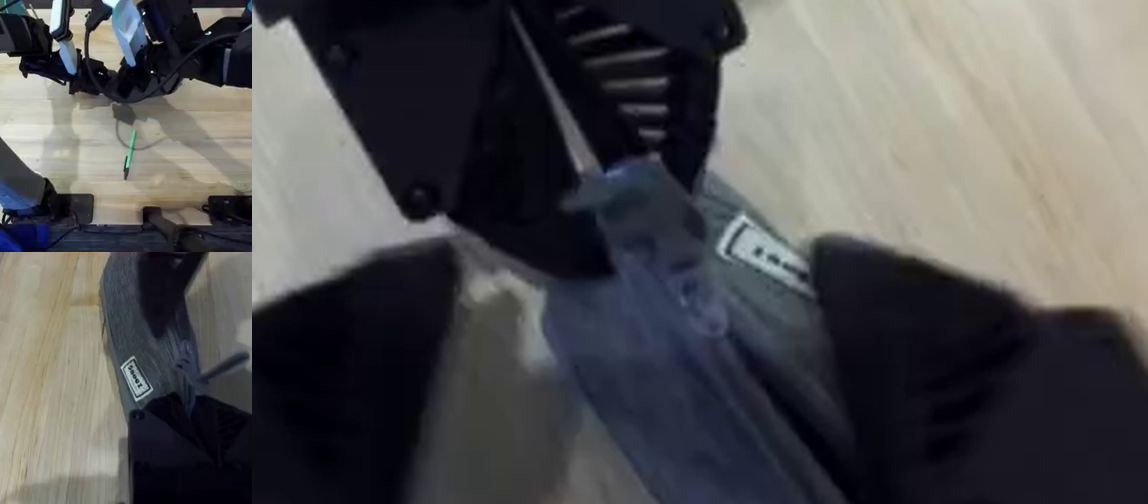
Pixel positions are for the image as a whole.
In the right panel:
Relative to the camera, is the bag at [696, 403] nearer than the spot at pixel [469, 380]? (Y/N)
Y.

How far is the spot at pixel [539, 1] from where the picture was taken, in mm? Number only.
202

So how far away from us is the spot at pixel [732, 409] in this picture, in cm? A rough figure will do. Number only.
23

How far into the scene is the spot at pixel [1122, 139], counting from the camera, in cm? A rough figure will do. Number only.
34

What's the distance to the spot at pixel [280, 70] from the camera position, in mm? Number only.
305

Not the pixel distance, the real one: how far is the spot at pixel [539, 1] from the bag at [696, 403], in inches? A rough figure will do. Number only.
4

